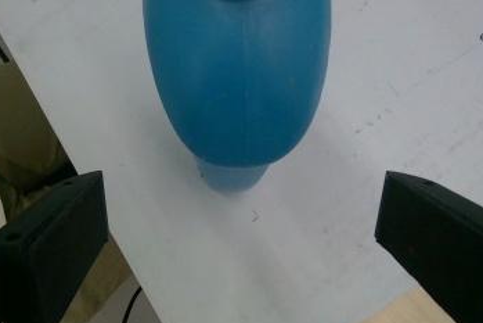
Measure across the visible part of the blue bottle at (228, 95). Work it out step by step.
True span: about 4.6 cm
Opposite edges: (159, 95), (320, 95)
Apparent span = 320 - 159 = 161 px
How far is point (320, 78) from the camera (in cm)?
8.3
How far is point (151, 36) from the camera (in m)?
0.081
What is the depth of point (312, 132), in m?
0.239
